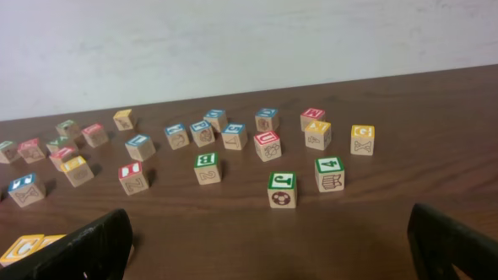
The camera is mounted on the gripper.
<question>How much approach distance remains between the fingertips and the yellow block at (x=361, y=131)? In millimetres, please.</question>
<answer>about 273 millimetres</answer>
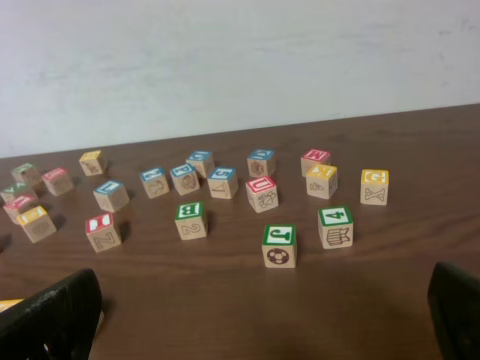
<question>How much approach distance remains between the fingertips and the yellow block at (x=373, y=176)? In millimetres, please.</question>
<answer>about 273 millimetres</answer>
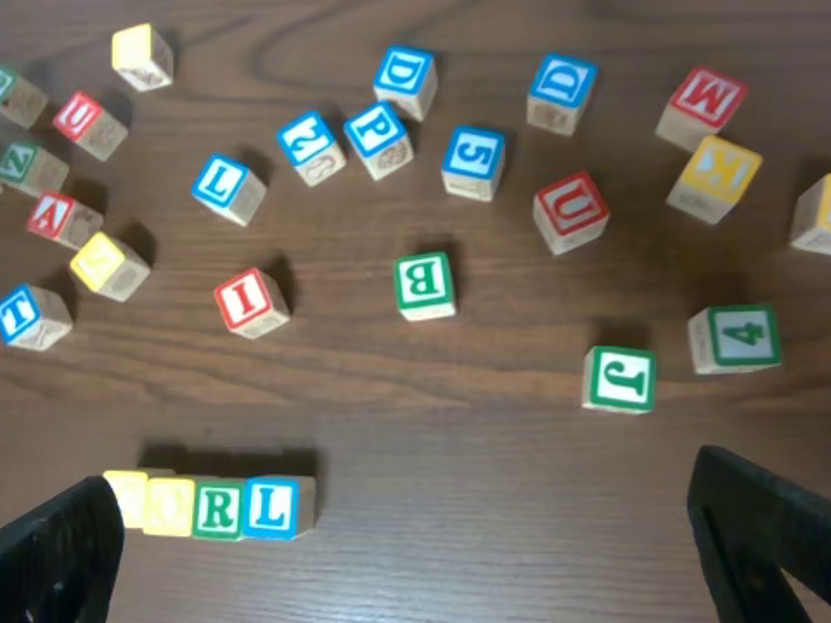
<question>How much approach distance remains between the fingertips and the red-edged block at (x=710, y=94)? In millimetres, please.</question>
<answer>about 254 millimetres</answer>
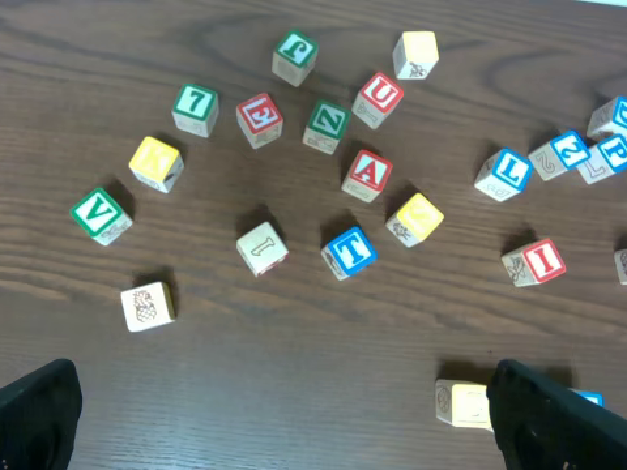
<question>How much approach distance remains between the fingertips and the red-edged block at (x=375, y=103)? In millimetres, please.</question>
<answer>about 307 millimetres</answer>
